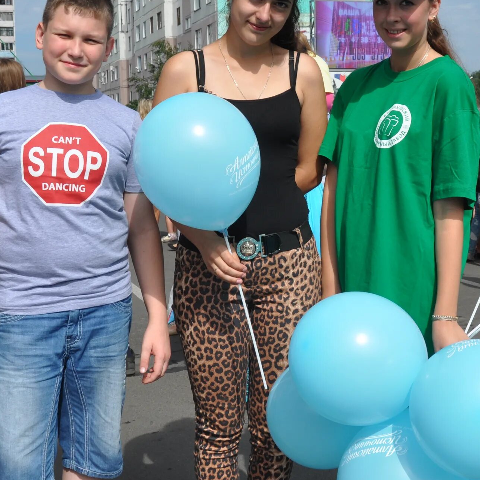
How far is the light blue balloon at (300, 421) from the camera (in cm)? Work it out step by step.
Endpoints: (268, 396), (341, 457)
True span ≈ 26.5 cm
Span in pixels = √((341 - 268)² + (457 - 396)²) = 95 px
Focal length ≈ 800 px
Distance = focal length × true span / span in pixels = 800 × 26.5 / 95 = 223.2 cm
